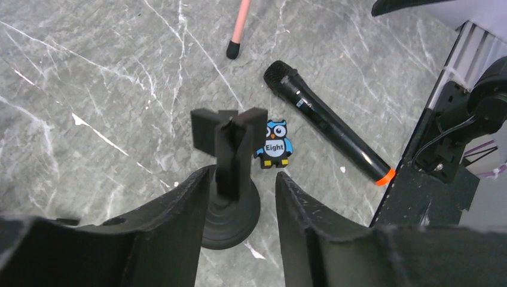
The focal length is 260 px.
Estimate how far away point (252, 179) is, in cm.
36.6
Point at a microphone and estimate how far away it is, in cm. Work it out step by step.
Location: (284, 81)
Edges: (269, 66), (387, 183)
Span in the image = √((387 − 269)² + (183 − 66)²) = 166 px
Physical span ≈ 24.2 cm
Distance from the camera = focal length × physical span / span in the image = 260 × 24.2 / 166 = 37.9 cm
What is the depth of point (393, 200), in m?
0.39
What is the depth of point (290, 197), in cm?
10.2
